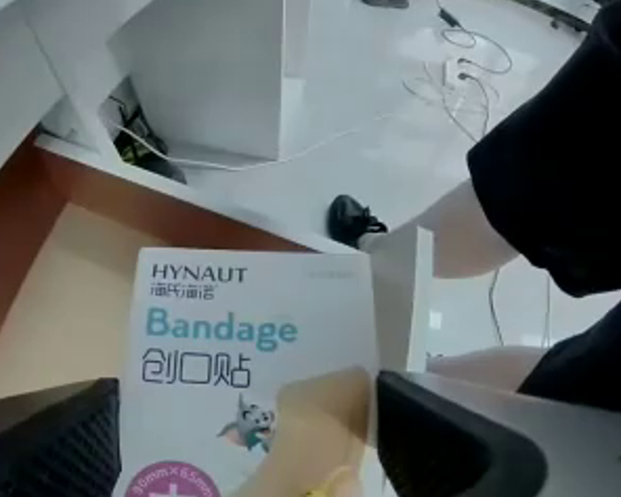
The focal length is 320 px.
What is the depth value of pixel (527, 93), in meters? I'd say 1.312 meters.
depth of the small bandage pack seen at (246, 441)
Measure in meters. Approximately 0.078 meters.
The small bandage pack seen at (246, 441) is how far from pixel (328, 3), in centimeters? I get 162.4 centimeters.
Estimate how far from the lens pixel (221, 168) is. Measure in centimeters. Its depth is about 92.9 centimeters.
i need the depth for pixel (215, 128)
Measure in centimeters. 88.5 centimeters from the camera.
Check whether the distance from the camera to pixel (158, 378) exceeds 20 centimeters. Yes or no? no
